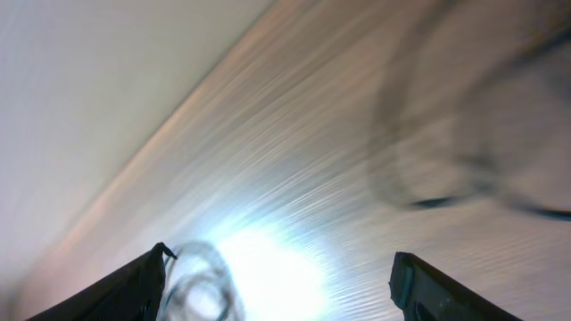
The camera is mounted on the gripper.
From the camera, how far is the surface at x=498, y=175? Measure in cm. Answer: 23.2 centimetres
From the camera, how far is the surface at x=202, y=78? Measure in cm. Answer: 44.8 centimetres
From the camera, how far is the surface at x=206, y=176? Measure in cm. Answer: 42.6 centimetres
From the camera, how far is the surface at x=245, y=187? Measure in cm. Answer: 38.2 centimetres
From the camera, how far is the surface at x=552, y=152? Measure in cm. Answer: 21.5 centimetres
